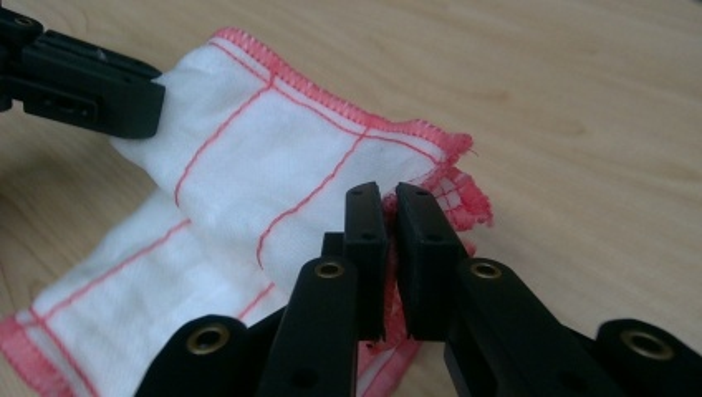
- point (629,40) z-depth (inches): 8
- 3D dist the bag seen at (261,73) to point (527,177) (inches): No bag visible
